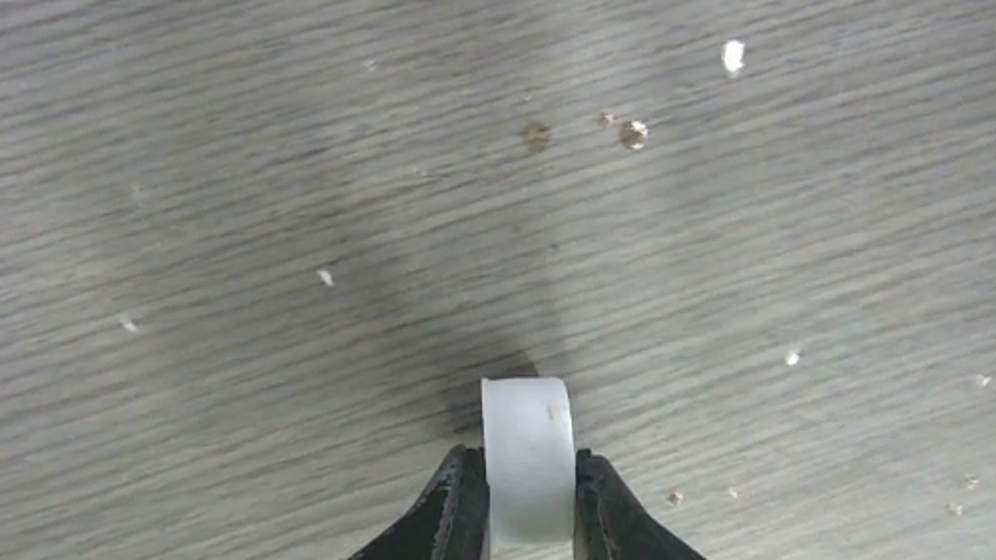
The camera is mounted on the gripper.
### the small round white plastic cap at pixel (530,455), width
Just about 1.5cm.

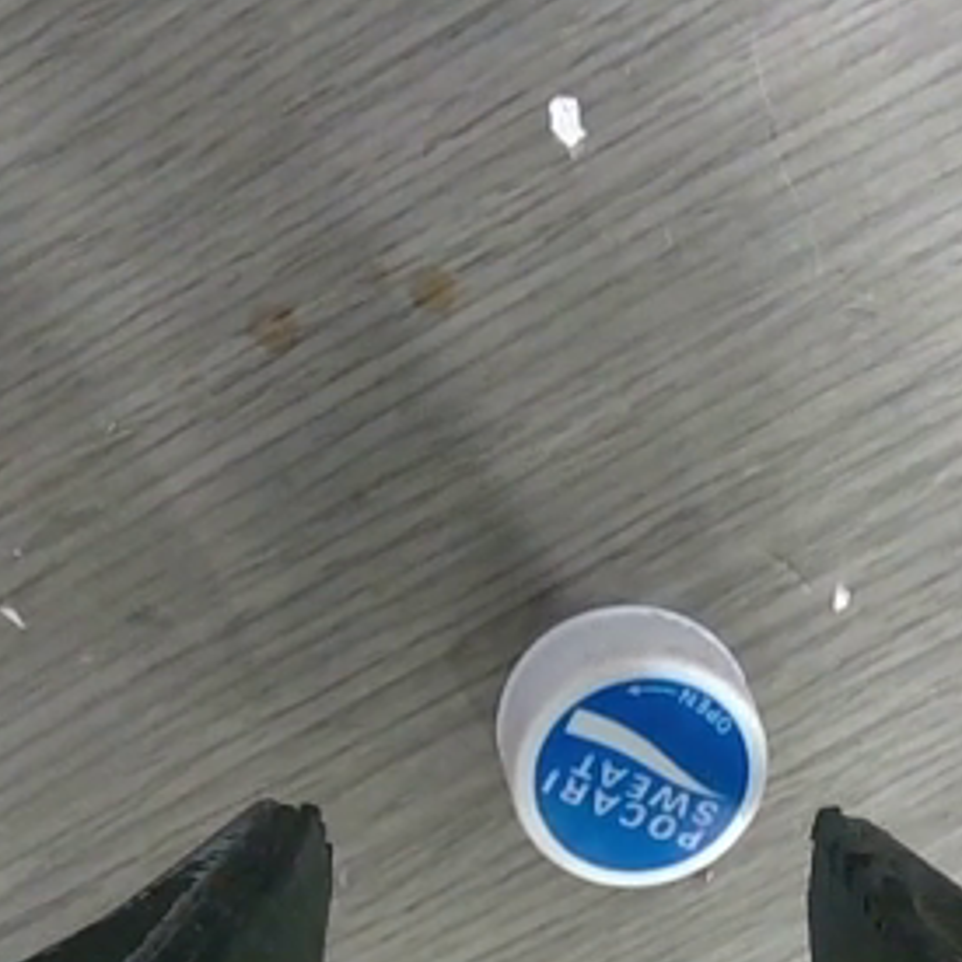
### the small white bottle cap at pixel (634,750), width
Just about 2.8cm.

